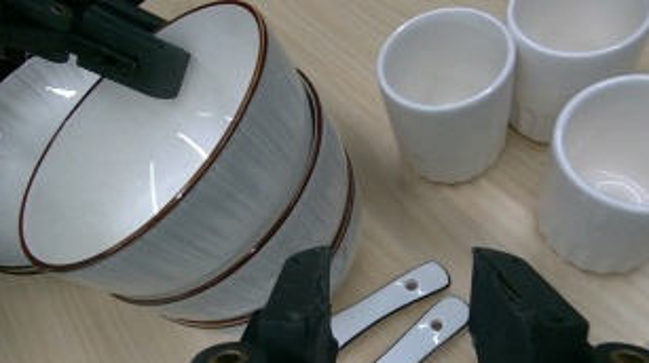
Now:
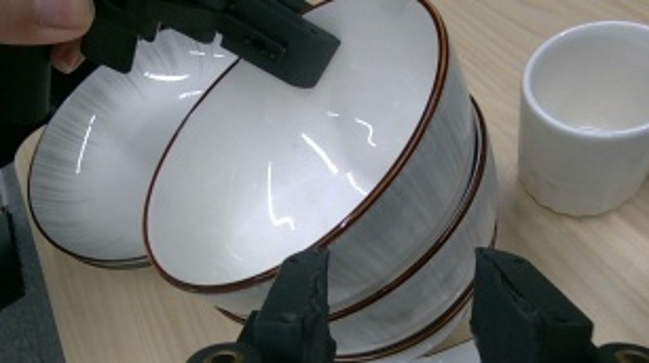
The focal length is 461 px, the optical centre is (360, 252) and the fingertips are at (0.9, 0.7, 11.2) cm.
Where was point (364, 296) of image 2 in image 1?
[232, 262]
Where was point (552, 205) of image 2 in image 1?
[428, 176]
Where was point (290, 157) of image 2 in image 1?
[170, 155]
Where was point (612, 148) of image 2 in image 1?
[453, 120]
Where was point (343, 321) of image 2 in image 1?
[213, 290]
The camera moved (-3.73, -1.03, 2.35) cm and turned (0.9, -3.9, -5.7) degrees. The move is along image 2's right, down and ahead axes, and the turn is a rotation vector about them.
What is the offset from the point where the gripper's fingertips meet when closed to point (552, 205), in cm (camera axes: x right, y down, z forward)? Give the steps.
Same point in image 1: (428, 176)
Lens distortion: small
Corrected for the turn = (428, 176) rotated by (-0.9, 3.9, 5.7) degrees = (467, 191)
Disparity in x = 467 - 552 = -85 px
Pixels from centre = 467 - 360 = 107 px
Depth = (focal length · move right - pixels from centre · move ahead) / disparity = (461 · (-3.73) - 107 · 2.35) / (-85) = (-1719.53 - 251.45) / (-85) = -1970.98 / (-85) = 23.2 cm
Right of the camera = (x - centre x) · depth / focal length = (552 - 360) · 23.2 / 461 = 9.7 cm
Down from the camera = (y - centre y) · depth / focal length = (205 - 252) · 23.2 / 461 = -2.4 cm
Offset = (right, down, depth) - fingertips = (9.7, -2.4, 23.2) - (0.9, 0.7, 11.2) = (8.8, -3.1, 12.0) cm
Between the fingers? no
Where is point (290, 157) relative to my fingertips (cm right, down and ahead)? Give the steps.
Same point in image 1: (170, 155)
Lens distortion: small
Corrected for the turn = (170, 155) rotated by (-0.9, 3.9, 5.7) degrees = (216, 148)
Disparity in x = 216 - 290 = -74 px
Pixels from centre = 216 - 360 = -144 px
Depth = (focal length · move right - pixels from centre · move ahead) / disparity = (461 · (-3.73) - (-144) · 2.35) / (-74) = (-1719.53 - (-338.4)) / (-74) = -1381.13 / (-74) = 18.7 cm
Right of the camera = (x - centre x) · depth / focal length = (290 - 360) · 18.7 / 461 = -2.8 cm
Down from the camera = (y - centre y) · depth / focal length = (157 - 252) · 18.7 / 461 = -3.9 cm
Offset = (right, down, depth) - fingertips = (-2.8, -3.9, 18.7) - (0.9, 0.7, 11.2) = (-3.7, -4.6, 7.5) cm
Between the fingers? no
